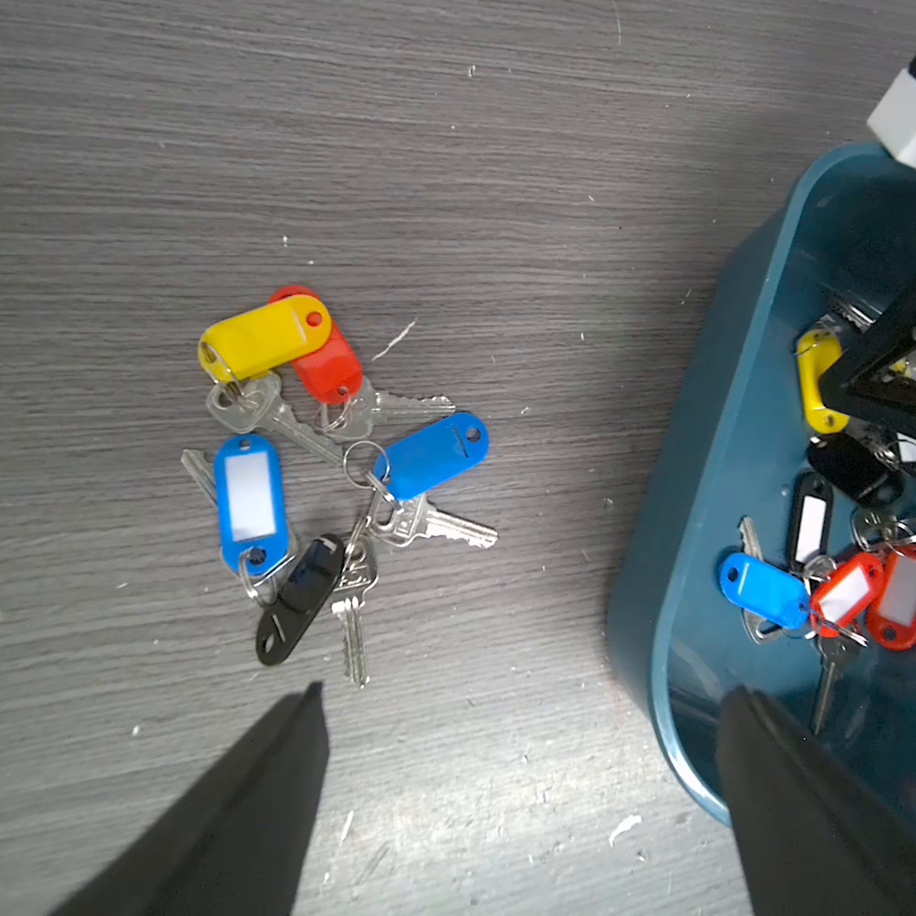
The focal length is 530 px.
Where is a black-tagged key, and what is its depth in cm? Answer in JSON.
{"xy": [303, 593], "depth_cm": 18.9}
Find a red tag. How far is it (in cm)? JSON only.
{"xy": [329, 371], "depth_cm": 20.6}
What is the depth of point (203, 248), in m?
0.206
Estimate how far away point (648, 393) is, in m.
0.247
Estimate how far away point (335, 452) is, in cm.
20.8
